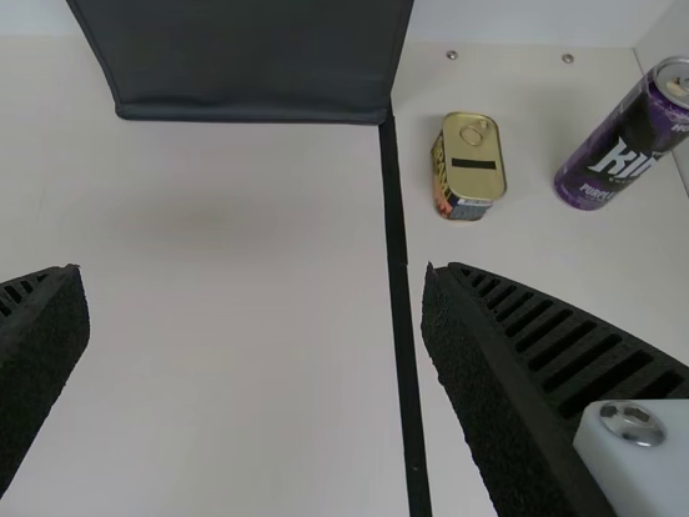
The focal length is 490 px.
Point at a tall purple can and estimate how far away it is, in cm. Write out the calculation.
Position in the image: (625, 141)
Edge pixels: (610, 114), (658, 158)
Apparent size = √((658 − 610)² + (158 − 114)²) = 65 px
True size ≈ 5.4 cm
Depth = focal length × true size / apparent size = 490 × 5.4 / 65 = 40.7 cm
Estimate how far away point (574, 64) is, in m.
0.59
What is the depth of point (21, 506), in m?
0.38
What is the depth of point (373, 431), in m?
0.41
